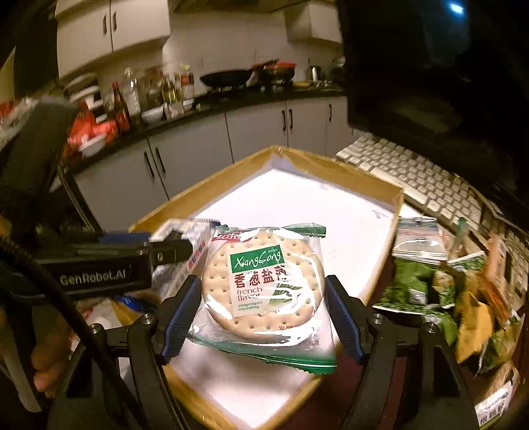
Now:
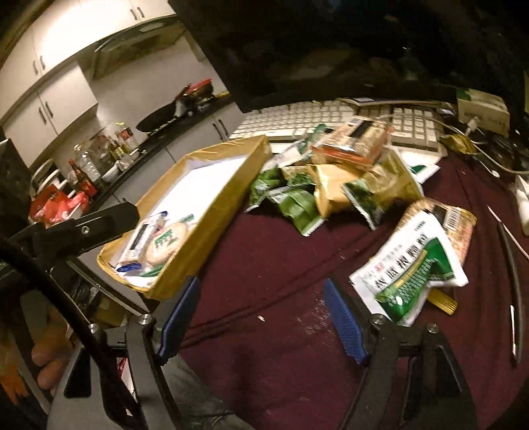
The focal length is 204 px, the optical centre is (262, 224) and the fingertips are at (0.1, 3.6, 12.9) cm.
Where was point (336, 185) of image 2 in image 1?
[483, 335]
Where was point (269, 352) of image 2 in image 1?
out of view
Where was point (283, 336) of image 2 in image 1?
out of view
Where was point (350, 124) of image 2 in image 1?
[498, 248]
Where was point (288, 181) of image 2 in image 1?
[440, 296]
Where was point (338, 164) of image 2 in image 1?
[488, 307]
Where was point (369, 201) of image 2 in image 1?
[491, 358]
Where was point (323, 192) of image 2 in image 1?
[473, 340]
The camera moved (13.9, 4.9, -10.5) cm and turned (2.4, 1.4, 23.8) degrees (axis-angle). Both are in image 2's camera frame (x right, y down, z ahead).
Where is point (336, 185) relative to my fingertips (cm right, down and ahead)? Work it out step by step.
Match in image 1: (483, 335)
Lens distortion: too large to triangulate
Depth by eye ≈ 17.7 cm
Right of the camera ≈ 6.8 cm
Down from the camera ≈ -3.6 cm
Offset = (right, down, depth) - fingertips = (6.8, -3.6, 17.7) - (0.1, 3.6, 12.9) = (6.7, -7.2, 4.8) cm
Would closing now pinch that exact spot? no
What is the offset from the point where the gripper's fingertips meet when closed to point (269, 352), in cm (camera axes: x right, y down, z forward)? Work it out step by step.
Match in image 1: out of view, so can't triangulate
Depth by eye ≈ 12.6 cm
Right of the camera ≈ 0.5 cm
Down from the camera ≈ 9.3 cm
Offset = (right, down, depth) - fingertips = (0.5, 9.3, 12.6) - (0.1, 3.6, 12.9) = (0.4, 5.7, -0.3) cm
Would closing now pinch that exact spot? no
